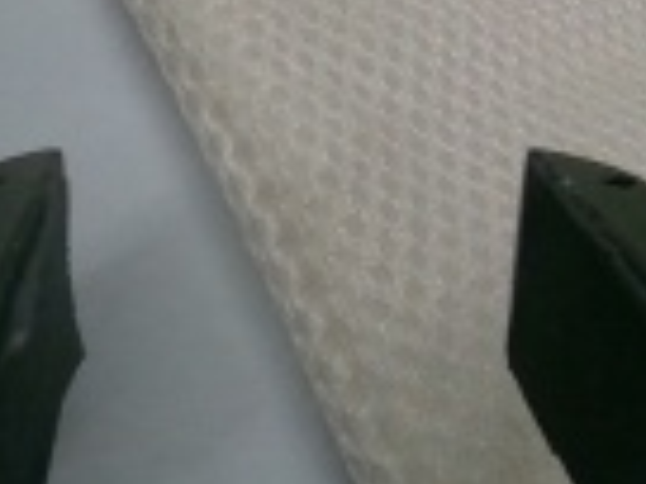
Query: In this picture, how far from the camera is the spot at (78, 419)? Tell me briefly.
Result: Approximately 13.3cm.
Query: What's the depth to the spot at (301, 45)? Tell me briefly.
Result: Roughly 16.7cm.
Query: What is the distance between the camera and the spot at (463, 73)? Tell me briefly.
Result: 17.6cm, roughly.
Query: Estimate depth: the spot at (201, 339). Answer in a sentence.
Result: I'd say 14.3cm.
